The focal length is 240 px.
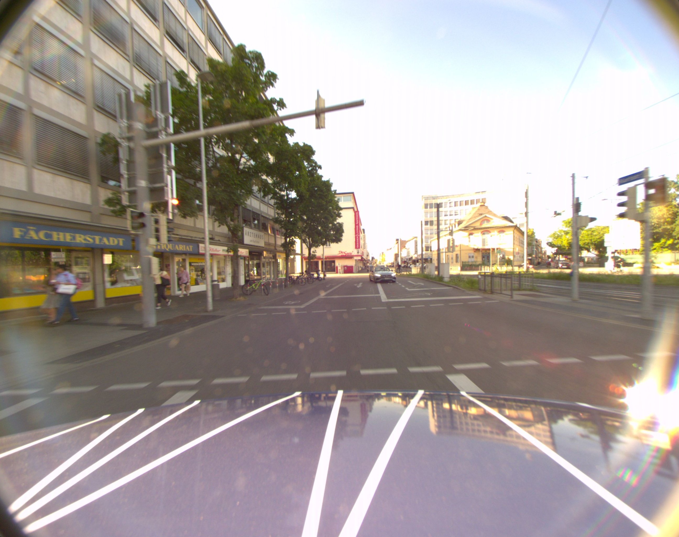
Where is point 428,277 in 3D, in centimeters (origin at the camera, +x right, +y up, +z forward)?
(754, -50, 2046)

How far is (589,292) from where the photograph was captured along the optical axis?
425 inches

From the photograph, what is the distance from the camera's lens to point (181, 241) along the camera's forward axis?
11707mm

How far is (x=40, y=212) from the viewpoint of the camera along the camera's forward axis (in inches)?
315

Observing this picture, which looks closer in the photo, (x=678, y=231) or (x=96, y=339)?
(x=96, y=339)

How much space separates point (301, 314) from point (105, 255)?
30.0 feet

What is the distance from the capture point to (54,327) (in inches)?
259

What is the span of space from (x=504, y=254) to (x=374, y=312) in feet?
163

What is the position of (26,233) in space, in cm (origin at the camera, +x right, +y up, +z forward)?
(-858, 102, 651)

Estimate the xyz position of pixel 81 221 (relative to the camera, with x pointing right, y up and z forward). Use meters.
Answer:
(-9.93, 1.90, 9.12)

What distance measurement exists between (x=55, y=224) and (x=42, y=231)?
14.3 inches

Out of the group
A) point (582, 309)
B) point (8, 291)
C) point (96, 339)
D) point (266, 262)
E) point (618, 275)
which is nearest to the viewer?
point (96, 339)

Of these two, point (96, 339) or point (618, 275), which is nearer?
point (96, 339)

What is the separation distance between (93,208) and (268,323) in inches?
348

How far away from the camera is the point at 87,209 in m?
9.26

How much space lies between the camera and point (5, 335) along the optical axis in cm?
624

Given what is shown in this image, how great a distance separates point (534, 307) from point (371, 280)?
14829mm

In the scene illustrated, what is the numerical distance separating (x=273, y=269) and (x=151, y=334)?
2014 centimetres

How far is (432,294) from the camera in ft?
37.2

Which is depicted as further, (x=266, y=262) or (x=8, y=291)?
(x=266, y=262)

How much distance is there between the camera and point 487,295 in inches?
404

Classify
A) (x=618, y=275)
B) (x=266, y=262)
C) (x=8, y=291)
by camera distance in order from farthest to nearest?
(x=266, y=262)
(x=618, y=275)
(x=8, y=291)

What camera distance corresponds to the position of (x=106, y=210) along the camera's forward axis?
32.7 ft
